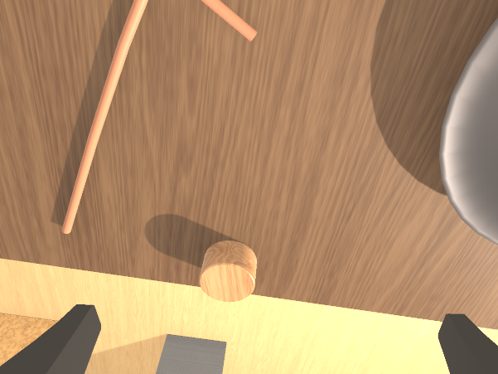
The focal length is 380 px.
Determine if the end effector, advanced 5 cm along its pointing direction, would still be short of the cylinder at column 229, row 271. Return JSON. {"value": true}
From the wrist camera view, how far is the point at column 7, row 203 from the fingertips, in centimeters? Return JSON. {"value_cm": 21.4}
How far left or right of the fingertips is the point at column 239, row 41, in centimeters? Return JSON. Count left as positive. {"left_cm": 1.6}
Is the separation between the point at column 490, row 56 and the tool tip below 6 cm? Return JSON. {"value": false}
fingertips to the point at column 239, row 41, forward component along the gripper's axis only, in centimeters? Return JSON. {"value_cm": 11.9}
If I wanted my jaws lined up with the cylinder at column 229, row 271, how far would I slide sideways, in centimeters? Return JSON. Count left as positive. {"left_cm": 2.6}
